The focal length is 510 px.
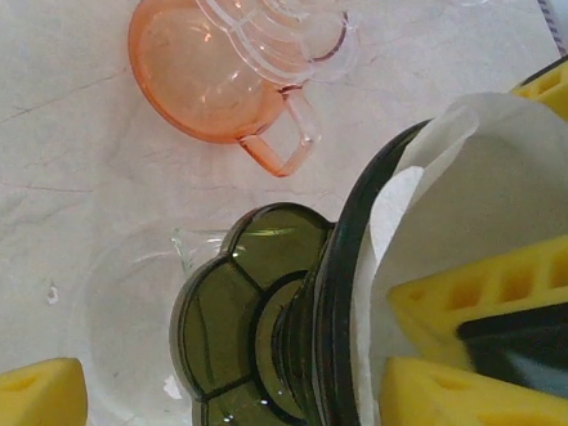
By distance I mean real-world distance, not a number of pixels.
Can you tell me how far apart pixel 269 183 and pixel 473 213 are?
7.73 inches

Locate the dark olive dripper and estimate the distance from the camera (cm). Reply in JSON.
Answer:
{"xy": [250, 358], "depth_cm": 15.4}

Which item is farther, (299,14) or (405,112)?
(405,112)

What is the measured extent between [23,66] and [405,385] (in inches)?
9.48

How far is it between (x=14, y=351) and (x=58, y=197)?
0.074m

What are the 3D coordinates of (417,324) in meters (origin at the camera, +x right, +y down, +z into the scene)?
(0.030, 0.025, 0.119)

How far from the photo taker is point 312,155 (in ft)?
1.127

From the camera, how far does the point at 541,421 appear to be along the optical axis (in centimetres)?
7.4

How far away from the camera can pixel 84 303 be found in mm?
237

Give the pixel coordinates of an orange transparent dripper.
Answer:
(209, 62)

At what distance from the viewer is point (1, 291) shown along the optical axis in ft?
0.710

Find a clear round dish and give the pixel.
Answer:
[125, 321]

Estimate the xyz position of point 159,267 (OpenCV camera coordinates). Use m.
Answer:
(-0.066, 0.029, 0.263)

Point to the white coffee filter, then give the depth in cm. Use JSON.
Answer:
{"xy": [493, 192], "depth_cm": 12.6}

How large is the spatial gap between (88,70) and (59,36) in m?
0.023

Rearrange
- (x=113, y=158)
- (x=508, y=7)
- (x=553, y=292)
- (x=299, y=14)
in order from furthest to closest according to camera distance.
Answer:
(x=508, y=7) > (x=113, y=158) > (x=299, y=14) > (x=553, y=292)

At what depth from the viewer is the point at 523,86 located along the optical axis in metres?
0.183

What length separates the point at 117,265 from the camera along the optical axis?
0.822 feet

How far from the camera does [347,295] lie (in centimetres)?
8.9

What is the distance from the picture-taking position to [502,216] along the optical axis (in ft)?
0.424

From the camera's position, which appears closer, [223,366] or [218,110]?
[223,366]
